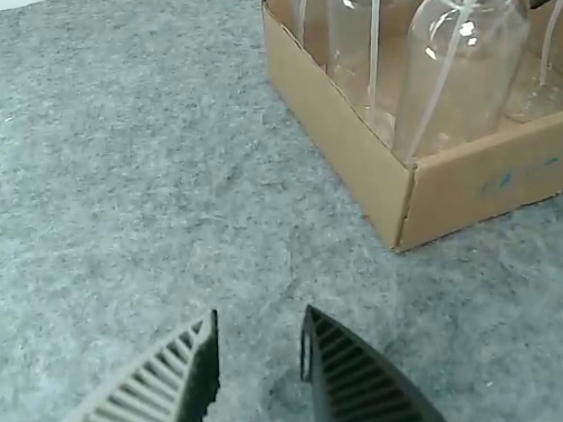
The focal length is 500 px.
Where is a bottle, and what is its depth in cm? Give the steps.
Location: (468, 34)
Edge pixels: (407, 59), (513, 74)
Size in pixels = √((513 - 407)² + (74 - 59)²) = 107 px
True size ≈ 3.9 cm
Distance = focal length · true size / size in pixels = 500 · 3.9 / 107 = 18.2 cm
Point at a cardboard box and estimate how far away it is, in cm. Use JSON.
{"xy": [456, 188], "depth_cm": 20.5}
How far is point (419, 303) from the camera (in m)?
0.216
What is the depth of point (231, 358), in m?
0.206
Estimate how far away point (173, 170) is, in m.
0.280
